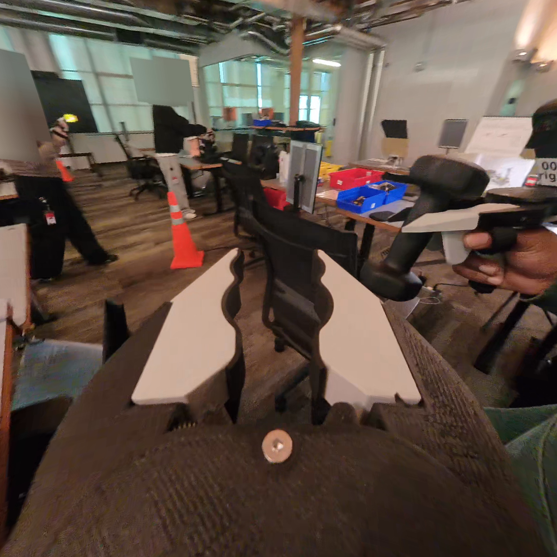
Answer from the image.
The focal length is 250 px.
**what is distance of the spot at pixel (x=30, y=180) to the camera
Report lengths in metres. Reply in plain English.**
The spot at pixel (x=30, y=180) is at a depth of 2.01 m.

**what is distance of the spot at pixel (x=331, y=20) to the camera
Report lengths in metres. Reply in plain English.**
The spot at pixel (x=331, y=20) is at a depth of 4.40 m.

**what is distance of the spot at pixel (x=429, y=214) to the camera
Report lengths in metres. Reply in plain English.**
The spot at pixel (x=429, y=214) is at a depth of 0.25 m.

